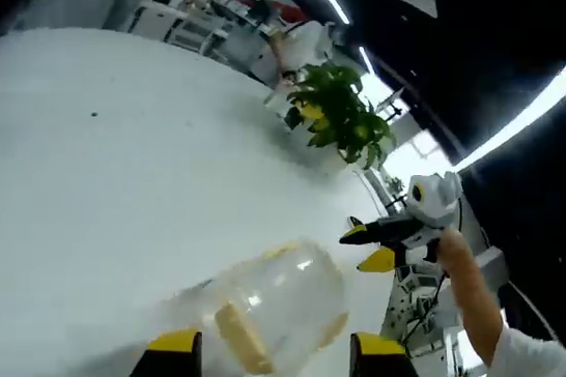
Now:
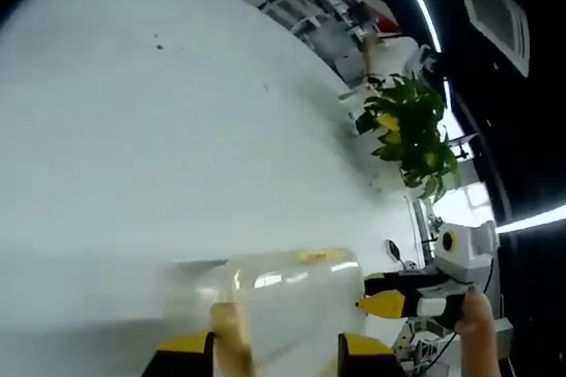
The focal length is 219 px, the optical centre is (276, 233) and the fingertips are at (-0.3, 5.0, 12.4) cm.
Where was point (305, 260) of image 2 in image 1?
[272, 256]
